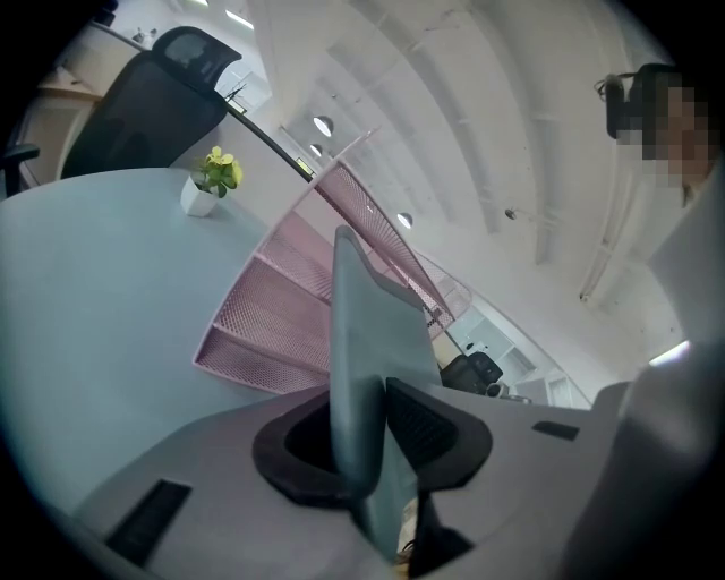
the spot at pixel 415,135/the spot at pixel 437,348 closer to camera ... spot at pixel 437,348
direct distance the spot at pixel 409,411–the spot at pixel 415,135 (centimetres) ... 421
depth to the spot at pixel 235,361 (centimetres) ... 17
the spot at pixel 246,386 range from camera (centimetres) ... 17
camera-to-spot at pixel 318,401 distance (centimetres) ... 7
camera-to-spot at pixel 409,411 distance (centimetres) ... 8
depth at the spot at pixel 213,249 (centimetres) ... 27
